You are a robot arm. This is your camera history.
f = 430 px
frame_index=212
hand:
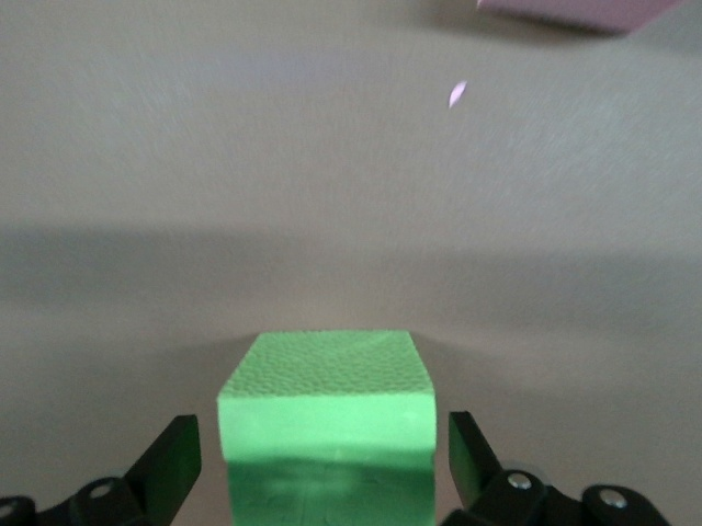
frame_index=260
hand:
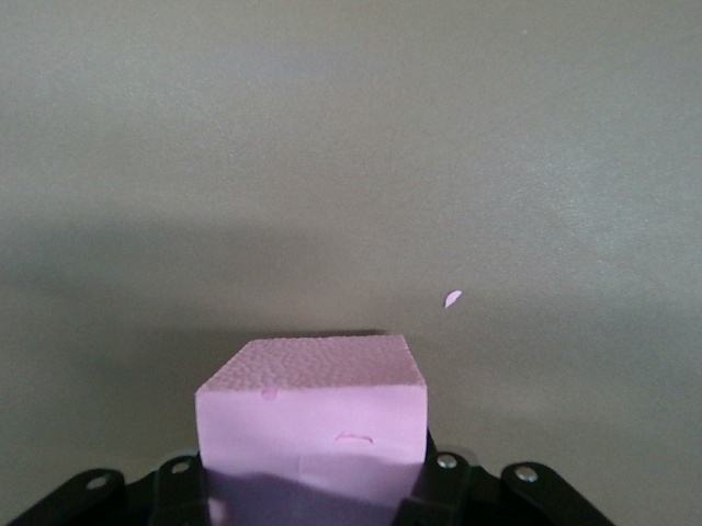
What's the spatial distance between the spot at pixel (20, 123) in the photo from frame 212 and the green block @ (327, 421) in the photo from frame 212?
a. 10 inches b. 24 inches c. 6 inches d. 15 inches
c.
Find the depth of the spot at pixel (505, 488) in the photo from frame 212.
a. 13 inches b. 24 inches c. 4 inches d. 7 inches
c.
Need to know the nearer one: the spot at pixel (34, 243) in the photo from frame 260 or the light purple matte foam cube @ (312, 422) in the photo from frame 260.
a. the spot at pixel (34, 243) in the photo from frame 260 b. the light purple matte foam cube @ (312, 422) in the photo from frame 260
b.
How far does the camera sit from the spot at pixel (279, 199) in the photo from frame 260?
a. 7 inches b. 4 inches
a.
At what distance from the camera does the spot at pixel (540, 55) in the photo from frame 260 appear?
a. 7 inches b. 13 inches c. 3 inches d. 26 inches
a.
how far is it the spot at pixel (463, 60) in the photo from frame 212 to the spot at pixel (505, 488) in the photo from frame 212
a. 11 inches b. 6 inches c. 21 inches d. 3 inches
b.
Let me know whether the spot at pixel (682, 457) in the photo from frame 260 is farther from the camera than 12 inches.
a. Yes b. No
b.
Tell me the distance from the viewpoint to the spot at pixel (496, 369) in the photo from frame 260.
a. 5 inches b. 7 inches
b.
